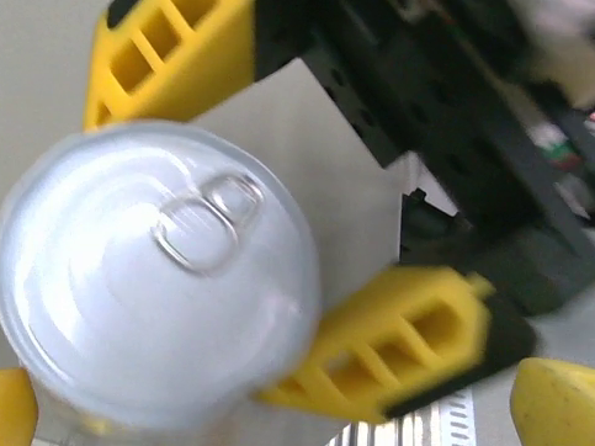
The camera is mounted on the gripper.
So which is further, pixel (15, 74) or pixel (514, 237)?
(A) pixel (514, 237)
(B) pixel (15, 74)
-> (B)
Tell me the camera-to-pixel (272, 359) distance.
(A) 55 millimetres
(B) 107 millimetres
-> (B)
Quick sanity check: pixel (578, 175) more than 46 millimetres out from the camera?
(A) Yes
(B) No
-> (A)
